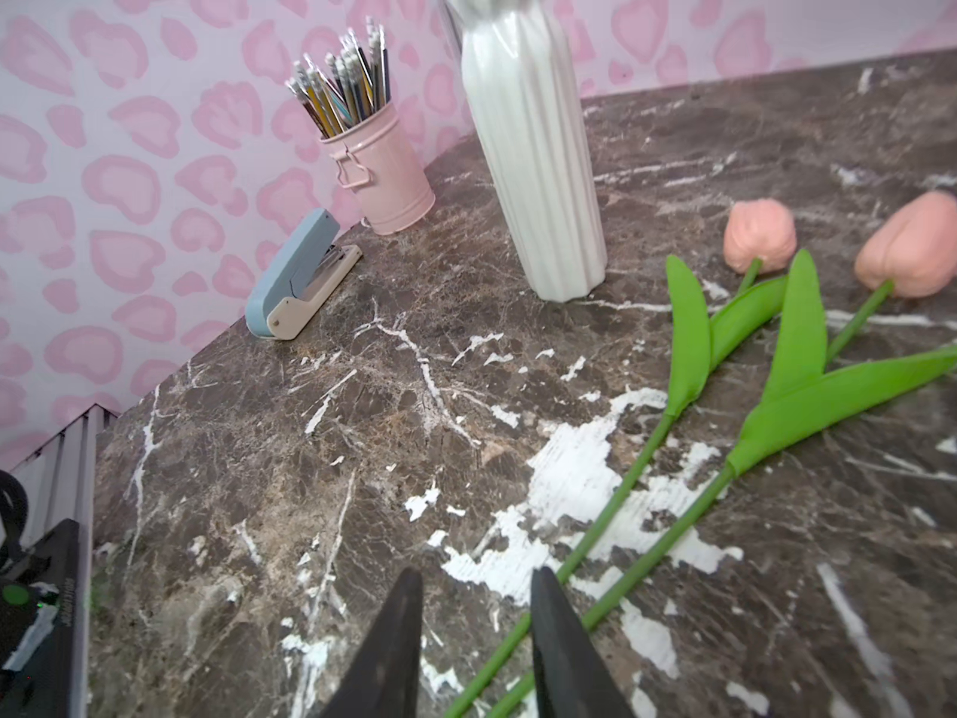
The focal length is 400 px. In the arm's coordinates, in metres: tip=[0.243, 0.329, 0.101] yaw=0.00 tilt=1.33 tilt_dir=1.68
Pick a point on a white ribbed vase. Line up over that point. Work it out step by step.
White ribbed vase: pixel (518, 76)
Where the gripper would land: (567, 685)
Offset right in the picture ≈ 0.044 m (as if seen from straight overhead; perspective puts the point's pixel left of the landing spot)
Offset up in the picture ≈ 0.198 m
Picture right, in the arm's axes = (cos(yaw), sin(yaw)) = (cos(0.00), sin(0.00)) = (1.000, 0.000)
Picture up, in the arm's axes = (-sin(yaw), cos(yaw)) = (0.000, 1.000)
Move = offset right · picture right + offset up · picture up = 0.044 · (1.000, 0.000) + 0.198 · (0.000, 1.000) = (0.044, 0.198) m
Goal = tip + move = (0.243, 0.329) + (0.044, 0.198) = (0.287, 0.527) m
Distance to move = √(0.044² + 0.198²) = 0.203 m
Lined up already (within 0.02 m)? 0.203 ≥ 0.02, so no
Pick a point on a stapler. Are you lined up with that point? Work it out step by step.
Stapler: pixel (311, 265)
Where the gripper would land: (567, 685)
Offset right in the picture ≈ -0.211 m
Offset up in the picture ≈ 0.349 m
Picture right, in the arm's axes = (cos(yaw), sin(yaw)) = (cos(0.00), sin(0.00)) = (1.000, 0.000)
Picture up, in the arm's axes = (-sin(yaw), cos(yaw)) = (0.000, 1.000)
Move = offset right · picture right + offset up · picture up = -0.211 · (1.000, 0.000) + 0.349 · (0.000, 1.000) = (-0.211, 0.349) m
Goal = tip + move = (0.243, 0.329) + (-0.211, 0.349) = (0.032, 0.678) m
Distance to move = √((-0.211)² + 0.349²) = 0.408 m
Lined up (within 0.02 m)? 0.408 ≥ 0.02, so no
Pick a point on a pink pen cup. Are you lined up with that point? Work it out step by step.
Pink pen cup: pixel (378, 166)
Where the gripper would land: (567, 685)
Offset right in the picture ≈ -0.120 m
Offset up in the picture ≈ 0.429 m
Picture right, in the arm's axes = (cos(yaw), sin(yaw)) = (cos(0.00), sin(0.00)) = (1.000, 0.000)
Picture up, in the arm's axes = (-sin(yaw), cos(yaw)) = (0.000, 1.000)
Move = offset right · picture right + offset up · picture up = -0.120 · (1.000, 0.000) + 0.429 · (0.000, 1.000) = (-0.120, 0.429) m
Goal = tip + move = (0.243, 0.329) + (-0.120, 0.429) = (0.123, 0.758) m
Distance to move = √((-0.120)² + 0.429²) = 0.445 m
Lined up (within 0.02 m)? 0.445 ≥ 0.02, so no
